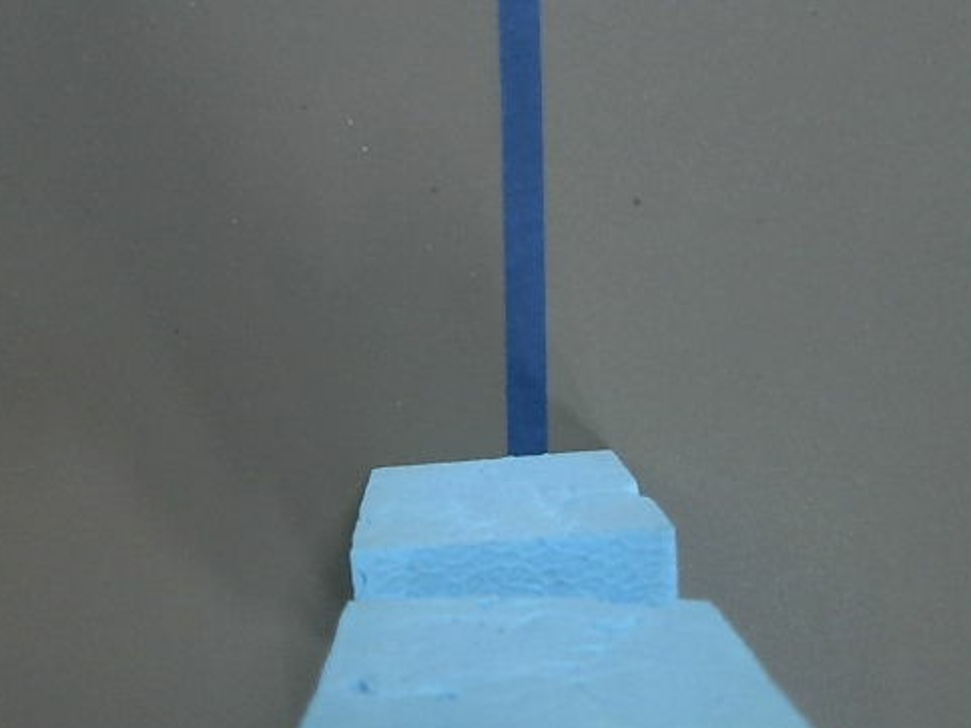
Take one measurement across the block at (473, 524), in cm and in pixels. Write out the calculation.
Real span ≈ 6.0 cm
Edges: (358, 523), (673, 528)
Span in pixels = √((673 - 358)² + (528 - 523)²) = 315 px
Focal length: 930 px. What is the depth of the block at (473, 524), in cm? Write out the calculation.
Depth = focal length × real span / span in pixels = 930 × 6.0 / 315 = 17.7 cm
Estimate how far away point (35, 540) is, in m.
0.23
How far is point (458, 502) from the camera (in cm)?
19.0
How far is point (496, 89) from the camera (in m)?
0.22
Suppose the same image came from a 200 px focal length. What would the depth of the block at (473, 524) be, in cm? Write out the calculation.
Depth = focal length × real span / span in pixels = 200 × 6.0 / 315 = 3.8 cm
